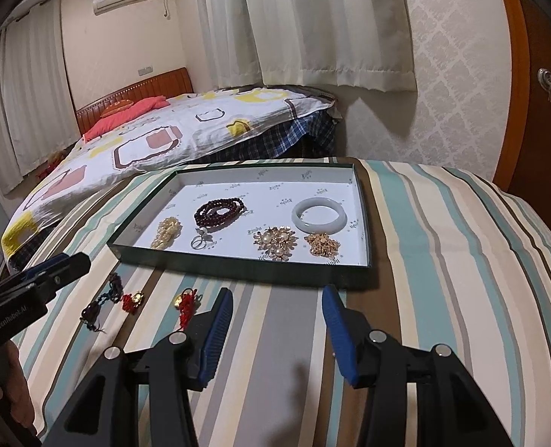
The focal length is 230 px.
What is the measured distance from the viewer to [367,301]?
193mm

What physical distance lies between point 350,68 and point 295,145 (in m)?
0.397

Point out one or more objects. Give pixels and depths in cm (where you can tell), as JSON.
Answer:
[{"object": "dark bead bracelet", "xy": [219, 209]}, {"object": "green tray", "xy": [223, 266], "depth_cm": 22.2}, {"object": "striped bed", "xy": [453, 249], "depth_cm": 22.0}, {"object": "dark cord", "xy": [90, 312]}]

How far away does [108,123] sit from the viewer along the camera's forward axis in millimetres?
1568

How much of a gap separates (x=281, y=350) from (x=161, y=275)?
0.559 feet

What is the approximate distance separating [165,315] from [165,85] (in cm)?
279.4

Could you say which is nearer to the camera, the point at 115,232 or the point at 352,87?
the point at 115,232

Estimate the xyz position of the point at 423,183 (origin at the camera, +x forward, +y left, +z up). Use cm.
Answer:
(33.0, -25.1, 7.1)

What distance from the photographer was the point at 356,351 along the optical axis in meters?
0.062

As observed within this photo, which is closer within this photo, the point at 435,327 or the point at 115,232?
the point at 435,327

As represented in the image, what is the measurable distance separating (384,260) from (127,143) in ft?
2.971

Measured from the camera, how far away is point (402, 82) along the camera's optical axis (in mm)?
570

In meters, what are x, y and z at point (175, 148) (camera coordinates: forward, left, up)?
(0.687, 0.328, 0.250)

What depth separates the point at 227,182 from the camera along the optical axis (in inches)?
16.01

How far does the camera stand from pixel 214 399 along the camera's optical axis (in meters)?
0.138

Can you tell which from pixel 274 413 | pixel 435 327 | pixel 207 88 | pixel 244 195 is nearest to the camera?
pixel 274 413

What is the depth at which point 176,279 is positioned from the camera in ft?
0.798

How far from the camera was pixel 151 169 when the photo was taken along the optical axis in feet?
2.087
